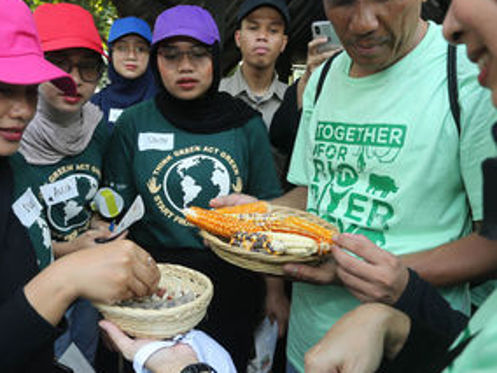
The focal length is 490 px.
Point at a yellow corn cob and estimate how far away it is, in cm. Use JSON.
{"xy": [277, 244], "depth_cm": 78.4}
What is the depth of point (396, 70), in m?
0.783
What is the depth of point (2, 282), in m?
0.723
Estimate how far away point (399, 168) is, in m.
0.746
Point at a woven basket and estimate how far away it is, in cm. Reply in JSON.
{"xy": [259, 256], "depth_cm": 78.8}
